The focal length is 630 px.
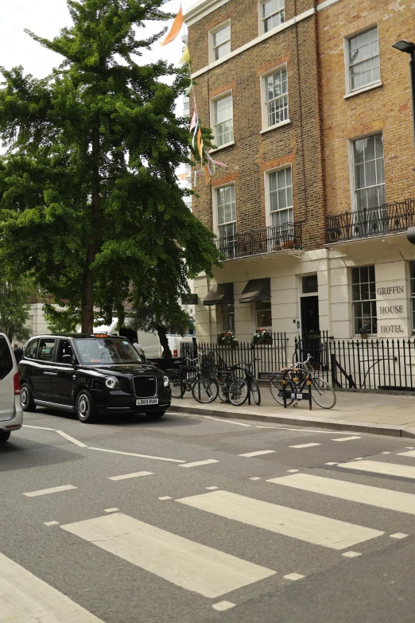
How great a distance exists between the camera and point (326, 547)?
469 centimetres

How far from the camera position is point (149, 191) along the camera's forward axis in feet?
63.0

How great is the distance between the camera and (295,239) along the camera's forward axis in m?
20.7

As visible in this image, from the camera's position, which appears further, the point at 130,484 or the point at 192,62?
the point at 192,62

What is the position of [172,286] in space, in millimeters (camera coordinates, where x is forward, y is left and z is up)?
(20812, 1140, 838)

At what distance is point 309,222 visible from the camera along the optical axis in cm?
2031

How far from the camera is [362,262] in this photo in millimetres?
18812

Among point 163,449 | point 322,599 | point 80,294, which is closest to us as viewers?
point 322,599

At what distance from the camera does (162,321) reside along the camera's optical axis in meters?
25.8

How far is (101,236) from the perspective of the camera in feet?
63.8

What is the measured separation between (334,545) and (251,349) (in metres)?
16.4

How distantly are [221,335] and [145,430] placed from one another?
11.4 meters

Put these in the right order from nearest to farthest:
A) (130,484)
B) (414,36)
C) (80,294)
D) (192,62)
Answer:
(130,484)
(414,36)
(80,294)
(192,62)

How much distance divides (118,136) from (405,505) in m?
15.6

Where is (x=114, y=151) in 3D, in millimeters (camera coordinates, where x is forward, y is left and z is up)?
(19062, 2796, 4824)

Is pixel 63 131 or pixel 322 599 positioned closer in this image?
pixel 322 599

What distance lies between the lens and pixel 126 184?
18.6 meters

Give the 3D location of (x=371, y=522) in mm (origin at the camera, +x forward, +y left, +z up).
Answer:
(5328, -1385, -1778)

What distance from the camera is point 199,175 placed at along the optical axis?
26.1 m

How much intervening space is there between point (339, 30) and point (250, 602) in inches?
759

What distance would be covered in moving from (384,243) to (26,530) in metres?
14.5

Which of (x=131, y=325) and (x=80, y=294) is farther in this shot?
(x=131, y=325)

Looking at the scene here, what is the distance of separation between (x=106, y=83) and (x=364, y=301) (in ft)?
33.6
